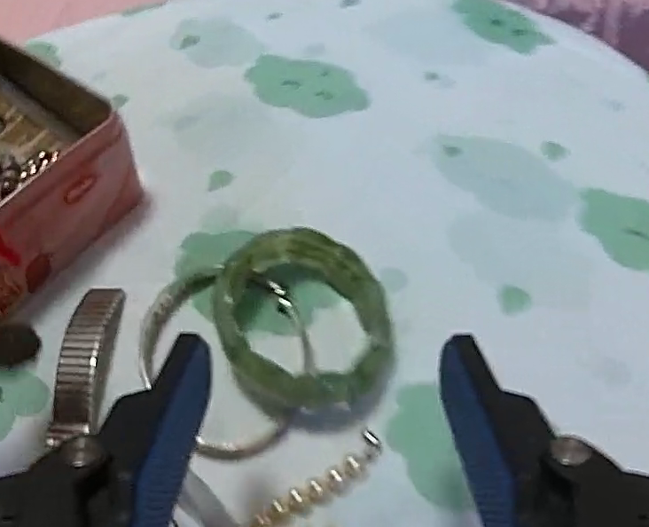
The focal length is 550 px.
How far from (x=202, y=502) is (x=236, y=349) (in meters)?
0.050

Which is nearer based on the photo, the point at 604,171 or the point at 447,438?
the point at 447,438

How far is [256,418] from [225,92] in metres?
0.174

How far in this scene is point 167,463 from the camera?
8.6 centimetres

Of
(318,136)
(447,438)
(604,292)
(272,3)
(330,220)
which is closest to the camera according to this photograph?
(447,438)

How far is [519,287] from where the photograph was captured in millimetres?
194

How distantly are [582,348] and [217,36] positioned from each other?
26.0 centimetres

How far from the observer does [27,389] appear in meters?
0.174

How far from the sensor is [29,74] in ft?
0.786

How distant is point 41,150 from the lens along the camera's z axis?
245 millimetres

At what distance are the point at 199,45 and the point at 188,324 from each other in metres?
0.184

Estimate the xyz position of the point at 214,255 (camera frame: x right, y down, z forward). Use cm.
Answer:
(-4.3, -0.3, 21.0)

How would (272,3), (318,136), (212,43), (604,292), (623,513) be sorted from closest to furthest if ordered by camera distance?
(623,513) → (604,292) → (318,136) → (212,43) → (272,3)

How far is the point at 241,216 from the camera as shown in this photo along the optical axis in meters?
0.222

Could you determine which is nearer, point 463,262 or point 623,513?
point 623,513

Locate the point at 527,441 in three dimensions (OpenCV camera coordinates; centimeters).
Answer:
(3.4, 3.1, 8.5)

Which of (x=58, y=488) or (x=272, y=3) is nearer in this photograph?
(x=58, y=488)

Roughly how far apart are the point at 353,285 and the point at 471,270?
0.046 metres

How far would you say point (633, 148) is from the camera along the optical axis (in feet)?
0.762

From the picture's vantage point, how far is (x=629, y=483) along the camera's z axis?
7.2cm

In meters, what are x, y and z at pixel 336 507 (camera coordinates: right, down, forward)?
(0.004, 0.073, 0.151)

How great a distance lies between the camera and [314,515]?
5.89 inches

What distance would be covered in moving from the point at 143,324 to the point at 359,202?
99 millimetres
